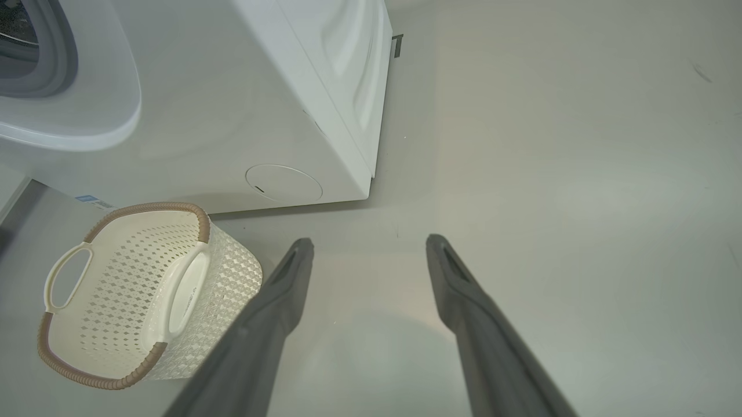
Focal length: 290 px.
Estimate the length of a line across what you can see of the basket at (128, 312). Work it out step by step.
Physical size ≈ 22.2 cm
Endpoints: (74, 381), (206, 214)
Apparent size = sqrt((206 - 74)^2 + (381 - 214)^2) = 213 px
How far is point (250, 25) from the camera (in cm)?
20.2
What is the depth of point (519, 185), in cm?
36.5
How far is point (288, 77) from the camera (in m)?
0.24
